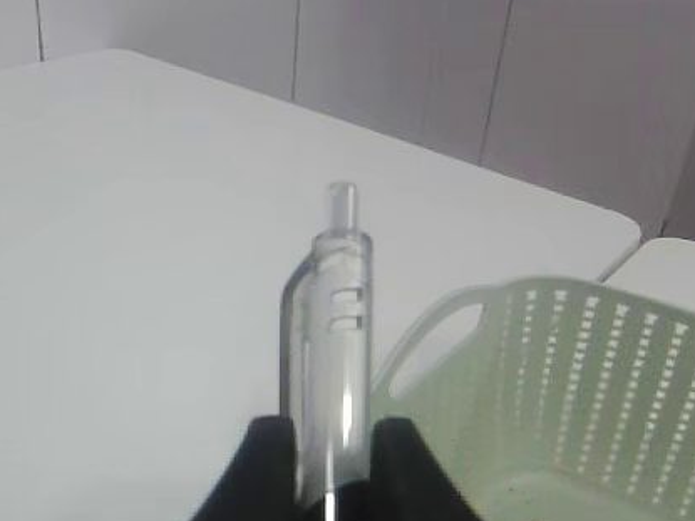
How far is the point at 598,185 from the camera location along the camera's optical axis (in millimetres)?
1680

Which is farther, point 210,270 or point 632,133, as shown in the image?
point 632,133

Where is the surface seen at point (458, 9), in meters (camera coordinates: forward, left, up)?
(1.525, -0.202, 0.461)

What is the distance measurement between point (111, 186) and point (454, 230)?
25.0 centimetres

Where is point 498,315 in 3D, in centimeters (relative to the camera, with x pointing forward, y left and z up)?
(33.8, -6.1, -2.3)

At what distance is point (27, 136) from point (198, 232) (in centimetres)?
21.8

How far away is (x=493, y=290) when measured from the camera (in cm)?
33.3

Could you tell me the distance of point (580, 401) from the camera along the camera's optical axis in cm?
35.5

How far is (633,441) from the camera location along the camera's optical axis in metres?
0.349

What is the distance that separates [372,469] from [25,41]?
84.2cm

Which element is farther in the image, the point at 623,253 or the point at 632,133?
the point at 632,133

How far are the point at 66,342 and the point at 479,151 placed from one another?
57.71 inches

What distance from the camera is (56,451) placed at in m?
0.357

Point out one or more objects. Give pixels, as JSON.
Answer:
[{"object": "clear pen", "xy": [332, 342]}]

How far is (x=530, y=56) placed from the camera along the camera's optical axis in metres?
1.656

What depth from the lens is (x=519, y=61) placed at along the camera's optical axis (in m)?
1.672

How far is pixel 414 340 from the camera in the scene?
0.288 meters

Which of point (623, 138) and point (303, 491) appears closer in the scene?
point (303, 491)
